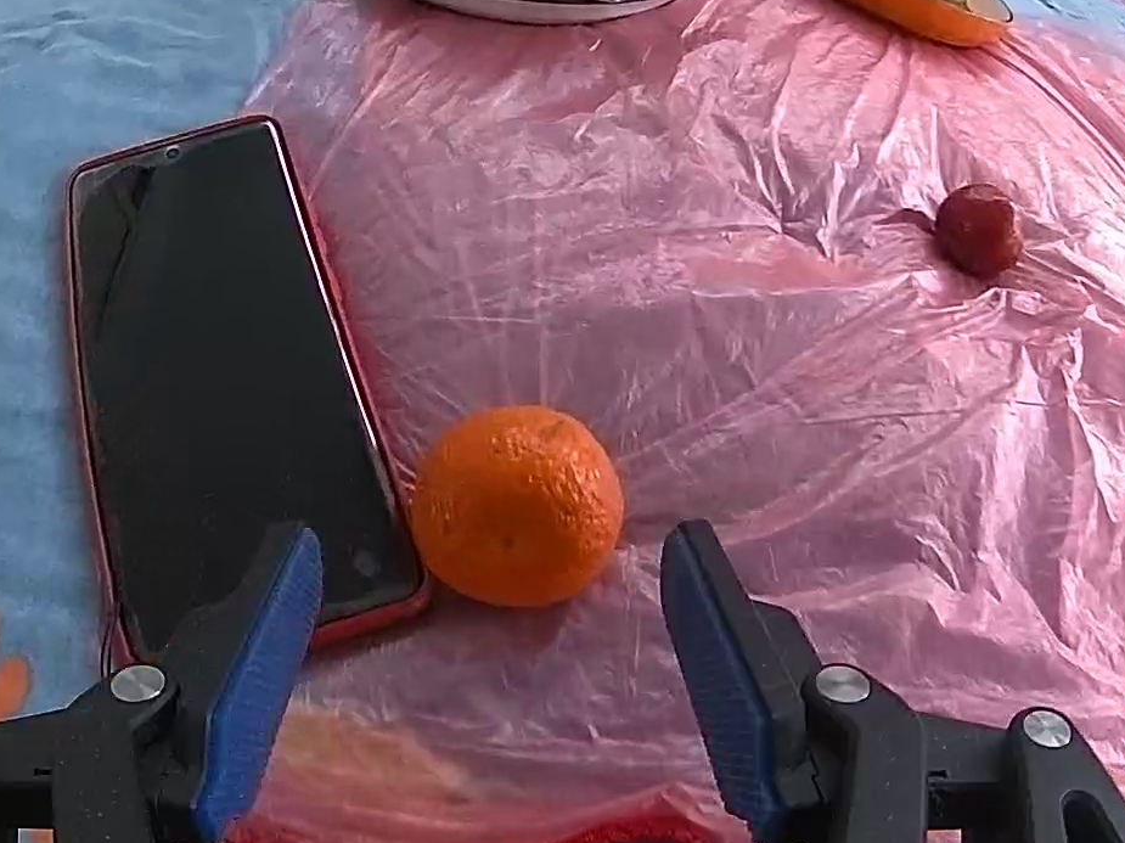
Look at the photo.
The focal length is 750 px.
### Which half of the picture (right or left) would you mask so that the red-cased phone disappears?
left

### Between the claim that the orange at (518, 505) is further left than the red-cased phone and the claim that the red-cased phone is further left than the orange at (518, 505), which is correct, the second claim or the first claim?
the second claim

### Which of the red-cased phone or the orange at (518, 505) sits with a smaller gap to the image's lower border?
the orange

